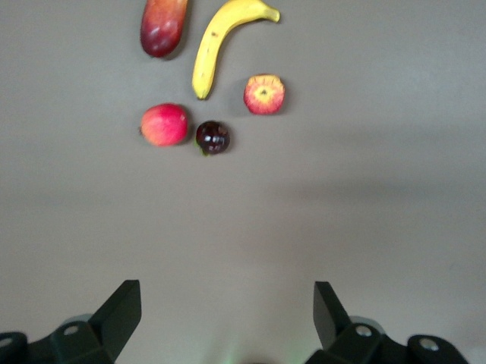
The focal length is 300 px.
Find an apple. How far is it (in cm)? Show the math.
Position in the image: (164, 128)
Opposite edges: (140, 128), (187, 121)
Apparent size = sqrt((187 - 140)^2 + (128 - 121)^2) = 48 px
Real size ≈ 8.0 cm
Depth = focal length * real size / apparent size = 300 * 8.0 / 48 = 50.0 cm
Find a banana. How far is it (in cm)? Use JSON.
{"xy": [237, 13], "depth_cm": 46.7}
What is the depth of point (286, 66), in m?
0.51
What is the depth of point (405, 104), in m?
0.51
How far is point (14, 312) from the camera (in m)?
0.70
